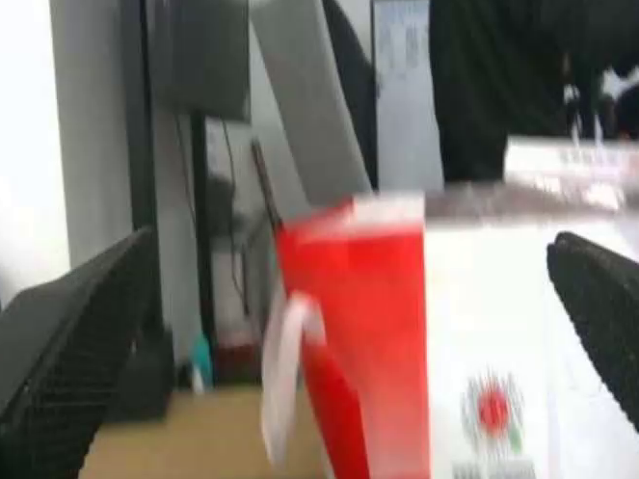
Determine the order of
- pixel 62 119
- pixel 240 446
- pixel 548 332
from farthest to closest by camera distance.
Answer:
pixel 62 119
pixel 240 446
pixel 548 332

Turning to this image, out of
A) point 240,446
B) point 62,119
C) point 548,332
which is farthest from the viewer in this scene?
point 62,119

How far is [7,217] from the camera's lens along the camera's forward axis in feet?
2.696

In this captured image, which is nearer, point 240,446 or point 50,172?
point 240,446

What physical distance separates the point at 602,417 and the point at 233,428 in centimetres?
34.6

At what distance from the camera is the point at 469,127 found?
3.727 ft

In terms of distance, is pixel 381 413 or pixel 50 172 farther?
pixel 50 172

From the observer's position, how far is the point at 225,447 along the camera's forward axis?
469mm

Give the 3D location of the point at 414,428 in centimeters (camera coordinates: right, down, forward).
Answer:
(6.4, 9.4, 30.7)

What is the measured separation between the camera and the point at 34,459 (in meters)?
0.070

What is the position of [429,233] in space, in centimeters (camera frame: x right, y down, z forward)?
(7.1, -0.3, 30.1)

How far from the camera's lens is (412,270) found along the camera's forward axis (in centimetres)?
30.4

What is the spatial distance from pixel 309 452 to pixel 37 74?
678mm

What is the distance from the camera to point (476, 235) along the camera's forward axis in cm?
30.2

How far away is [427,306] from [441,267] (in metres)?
0.021

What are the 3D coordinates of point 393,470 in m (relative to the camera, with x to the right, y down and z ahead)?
(0.050, 0.117, 0.312)

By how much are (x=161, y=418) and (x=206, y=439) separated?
0.241 ft

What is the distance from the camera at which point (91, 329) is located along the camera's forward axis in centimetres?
8.7

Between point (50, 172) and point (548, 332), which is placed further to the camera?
point (50, 172)

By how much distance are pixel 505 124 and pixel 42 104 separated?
97.8cm

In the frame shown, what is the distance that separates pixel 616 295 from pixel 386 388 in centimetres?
22.6

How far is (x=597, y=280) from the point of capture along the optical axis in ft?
0.330

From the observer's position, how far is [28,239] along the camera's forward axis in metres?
0.831
